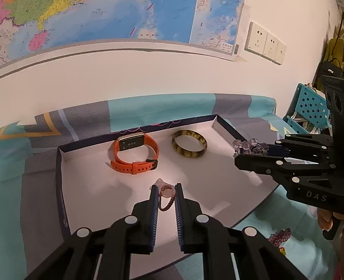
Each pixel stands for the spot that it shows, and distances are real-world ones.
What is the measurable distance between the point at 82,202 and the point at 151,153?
12.5 centimetres

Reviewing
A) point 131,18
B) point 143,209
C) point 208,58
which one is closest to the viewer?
point 143,209

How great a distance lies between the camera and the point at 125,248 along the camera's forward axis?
0.056 metres

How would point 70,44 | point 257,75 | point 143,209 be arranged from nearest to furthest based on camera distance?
point 143,209, point 70,44, point 257,75

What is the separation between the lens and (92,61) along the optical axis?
0.214 metres

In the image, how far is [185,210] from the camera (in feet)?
0.281

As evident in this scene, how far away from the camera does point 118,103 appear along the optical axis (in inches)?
10.68

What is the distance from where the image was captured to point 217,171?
235mm

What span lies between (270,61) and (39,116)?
2.119ft

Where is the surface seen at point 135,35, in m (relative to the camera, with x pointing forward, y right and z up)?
(0.221, -0.060, 0.179)

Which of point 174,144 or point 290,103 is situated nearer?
point 174,144

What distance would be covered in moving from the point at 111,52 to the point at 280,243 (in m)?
0.394

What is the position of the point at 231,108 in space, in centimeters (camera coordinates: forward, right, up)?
(42.3, 17.1, 9.3)

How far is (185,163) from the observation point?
23.7cm

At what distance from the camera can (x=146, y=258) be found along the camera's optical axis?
12.4 centimetres

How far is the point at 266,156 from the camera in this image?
0.137 meters

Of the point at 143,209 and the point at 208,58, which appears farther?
the point at 208,58

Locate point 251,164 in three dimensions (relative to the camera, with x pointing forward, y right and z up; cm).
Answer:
(14.4, 8.1, -2.4)

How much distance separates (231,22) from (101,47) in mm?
291

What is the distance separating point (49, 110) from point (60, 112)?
0.029 m

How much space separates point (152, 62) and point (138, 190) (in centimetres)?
22.4

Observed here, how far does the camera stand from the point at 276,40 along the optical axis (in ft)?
1.170

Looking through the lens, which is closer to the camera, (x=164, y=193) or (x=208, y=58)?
(x=164, y=193)
